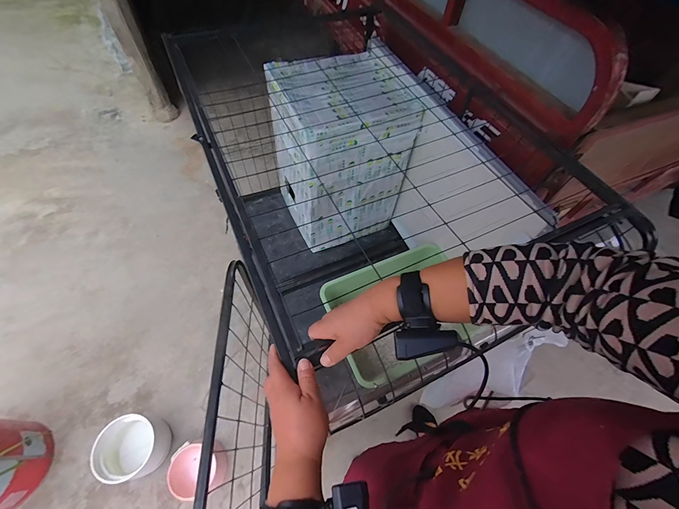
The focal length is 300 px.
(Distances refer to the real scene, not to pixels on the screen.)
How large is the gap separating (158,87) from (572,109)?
221.5 centimetres

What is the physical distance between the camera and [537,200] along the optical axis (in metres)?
0.717

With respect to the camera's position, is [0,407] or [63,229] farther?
[63,229]

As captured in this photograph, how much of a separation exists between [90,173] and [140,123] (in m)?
0.553

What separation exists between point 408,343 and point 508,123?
69.4 cm

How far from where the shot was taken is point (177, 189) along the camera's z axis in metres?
1.732

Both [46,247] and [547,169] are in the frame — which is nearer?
[547,169]

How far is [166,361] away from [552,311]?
1380 mm

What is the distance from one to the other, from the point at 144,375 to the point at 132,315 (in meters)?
0.295

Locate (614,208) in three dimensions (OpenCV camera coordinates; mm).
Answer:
(524, -88, 580)

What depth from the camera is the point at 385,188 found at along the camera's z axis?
1.235 m

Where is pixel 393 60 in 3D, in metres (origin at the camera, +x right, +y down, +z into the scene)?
(0.189, -0.674, 1.052)

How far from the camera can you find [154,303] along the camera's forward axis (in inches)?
54.61

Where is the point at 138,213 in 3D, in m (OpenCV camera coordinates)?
(-1.060, -0.217, 1.605)

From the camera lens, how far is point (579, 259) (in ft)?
0.901

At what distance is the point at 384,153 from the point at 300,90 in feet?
1.112

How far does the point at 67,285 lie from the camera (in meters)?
1.392

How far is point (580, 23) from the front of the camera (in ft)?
1.863

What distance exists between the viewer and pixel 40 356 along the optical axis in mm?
1254

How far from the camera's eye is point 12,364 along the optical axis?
1241mm

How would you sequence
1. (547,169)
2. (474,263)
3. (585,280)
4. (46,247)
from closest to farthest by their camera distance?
(585,280)
(474,263)
(547,169)
(46,247)

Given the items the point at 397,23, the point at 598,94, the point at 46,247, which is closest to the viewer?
the point at 598,94

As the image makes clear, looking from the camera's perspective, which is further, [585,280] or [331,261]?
[331,261]
